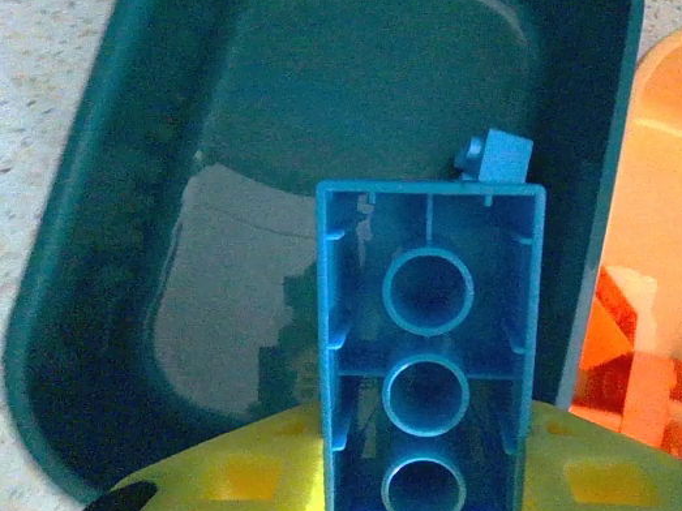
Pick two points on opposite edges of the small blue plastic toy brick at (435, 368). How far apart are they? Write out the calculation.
Physical size ≈ 3.1 cm
Endpoints: (321, 368), (532, 368)
Apparent size = 532 - 321 = 211 px
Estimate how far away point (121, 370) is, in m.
0.185
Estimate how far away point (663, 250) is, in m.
0.249
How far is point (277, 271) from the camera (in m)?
0.210
